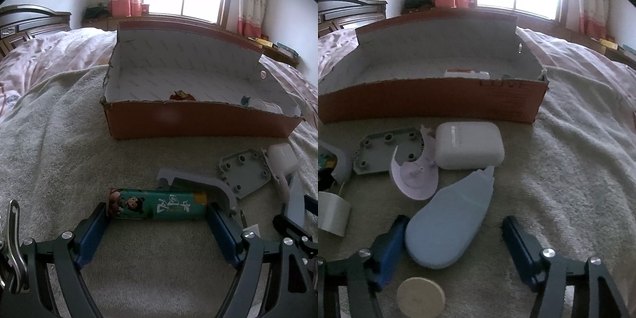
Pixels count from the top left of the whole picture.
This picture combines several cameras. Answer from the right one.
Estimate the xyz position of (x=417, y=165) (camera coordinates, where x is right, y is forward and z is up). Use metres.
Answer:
(-0.044, 0.124, -0.005)

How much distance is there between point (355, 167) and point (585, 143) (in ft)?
0.772

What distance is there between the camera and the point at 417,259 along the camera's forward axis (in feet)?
0.278

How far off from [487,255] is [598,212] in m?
0.109

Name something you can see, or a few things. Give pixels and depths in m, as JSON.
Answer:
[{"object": "round tan disc", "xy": [421, 297], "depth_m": 0.074}, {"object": "white rounded-rectangle case", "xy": [468, 149], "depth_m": 0.128}, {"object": "orange cardboard box", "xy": [434, 102], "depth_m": 0.153}, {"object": "pale blue teardrop-shaped plastic case", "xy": [446, 222], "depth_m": 0.100}]

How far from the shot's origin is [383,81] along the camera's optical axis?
12.8 cm

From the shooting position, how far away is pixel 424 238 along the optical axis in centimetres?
9.2

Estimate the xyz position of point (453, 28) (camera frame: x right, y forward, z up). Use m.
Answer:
(-0.029, 0.218, 0.211)

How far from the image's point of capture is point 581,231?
0.115 meters

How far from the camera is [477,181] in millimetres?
120

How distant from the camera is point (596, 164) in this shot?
0.153m

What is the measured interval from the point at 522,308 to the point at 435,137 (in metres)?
0.158

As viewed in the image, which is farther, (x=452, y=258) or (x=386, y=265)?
(x=452, y=258)

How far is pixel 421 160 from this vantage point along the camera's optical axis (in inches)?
5.17

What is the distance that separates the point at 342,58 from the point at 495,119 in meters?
0.261

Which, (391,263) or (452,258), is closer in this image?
(391,263)

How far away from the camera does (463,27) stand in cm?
21.6

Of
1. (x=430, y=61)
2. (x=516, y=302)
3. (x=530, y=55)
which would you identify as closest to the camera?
(x=516, y=302)
